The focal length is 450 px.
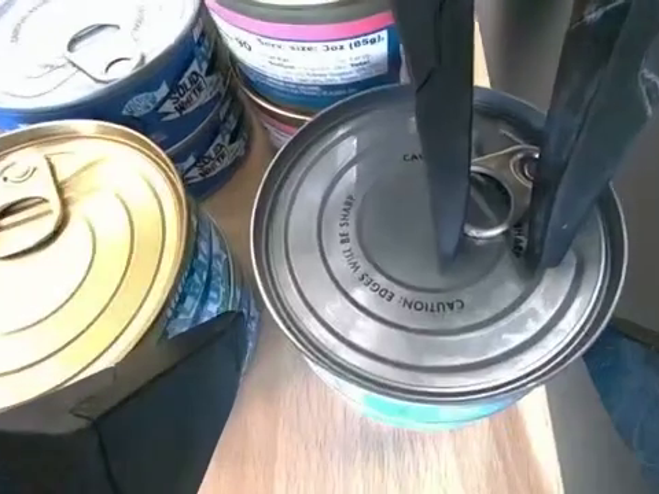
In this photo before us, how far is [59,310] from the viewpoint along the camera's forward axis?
0.107 m

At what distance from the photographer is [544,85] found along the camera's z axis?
0.205 metres

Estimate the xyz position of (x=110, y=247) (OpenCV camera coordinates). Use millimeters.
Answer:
(-52, 0, 112)

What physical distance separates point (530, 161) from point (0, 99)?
0.505 feet

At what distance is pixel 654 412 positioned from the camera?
7.6 cm

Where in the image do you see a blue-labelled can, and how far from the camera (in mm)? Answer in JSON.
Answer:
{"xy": [84, 69], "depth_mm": 143}

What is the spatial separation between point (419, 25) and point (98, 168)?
0.091 m

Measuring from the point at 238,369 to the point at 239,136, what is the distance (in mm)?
114

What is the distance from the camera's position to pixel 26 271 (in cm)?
11.3

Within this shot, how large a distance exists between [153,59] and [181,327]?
83 mm

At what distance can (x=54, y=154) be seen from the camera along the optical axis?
0.130m

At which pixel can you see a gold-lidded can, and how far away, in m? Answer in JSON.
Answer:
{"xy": [56, 261], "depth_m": 0.113}

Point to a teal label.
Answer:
(430, 410)

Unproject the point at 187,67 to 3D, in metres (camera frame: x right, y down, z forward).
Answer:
(-0.045, -0.058, 0.149)

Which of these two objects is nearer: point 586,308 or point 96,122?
point 586,308

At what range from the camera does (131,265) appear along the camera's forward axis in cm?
10.9

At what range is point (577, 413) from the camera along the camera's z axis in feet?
0.445

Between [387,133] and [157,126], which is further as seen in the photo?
[157,126]

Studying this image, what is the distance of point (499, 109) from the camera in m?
0.118

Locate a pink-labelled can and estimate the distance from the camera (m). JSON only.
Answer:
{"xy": [317, 50], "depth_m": 0.118}

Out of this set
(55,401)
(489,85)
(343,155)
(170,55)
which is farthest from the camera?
(489,85)
